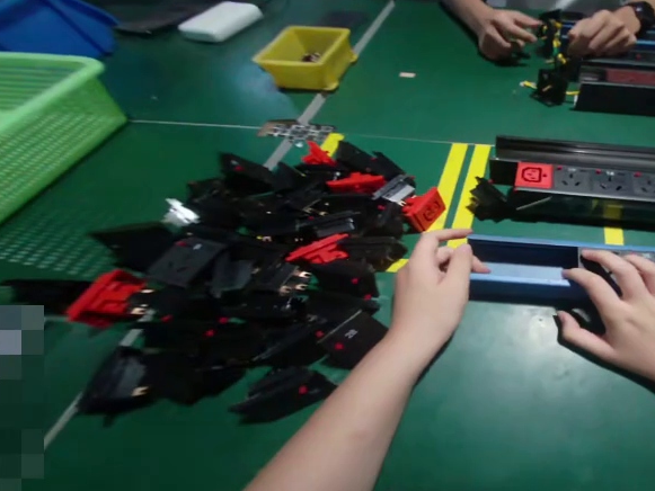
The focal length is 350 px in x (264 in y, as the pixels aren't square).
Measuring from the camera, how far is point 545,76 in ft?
1.509

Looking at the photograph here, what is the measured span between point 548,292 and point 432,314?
125 millimetres

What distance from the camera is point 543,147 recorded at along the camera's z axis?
0.373 meters

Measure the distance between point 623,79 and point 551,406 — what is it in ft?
1.849

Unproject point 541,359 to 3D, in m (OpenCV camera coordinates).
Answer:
(0.168, 0.134, 0.257)

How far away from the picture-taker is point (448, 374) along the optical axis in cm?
28.6

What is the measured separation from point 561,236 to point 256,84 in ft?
1.955

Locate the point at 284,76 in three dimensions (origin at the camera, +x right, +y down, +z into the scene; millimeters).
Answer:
(-56, -345, 635)

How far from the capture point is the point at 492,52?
0.558 meters

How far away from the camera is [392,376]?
24.9 centimetres

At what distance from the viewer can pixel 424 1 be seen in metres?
0.797

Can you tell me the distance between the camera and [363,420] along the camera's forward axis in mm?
239

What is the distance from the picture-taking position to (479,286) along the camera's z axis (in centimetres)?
31.2

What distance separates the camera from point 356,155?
45.3 cm

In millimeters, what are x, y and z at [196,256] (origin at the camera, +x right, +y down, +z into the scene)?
(-101, 13, 399)

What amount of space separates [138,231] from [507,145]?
392 millimetres
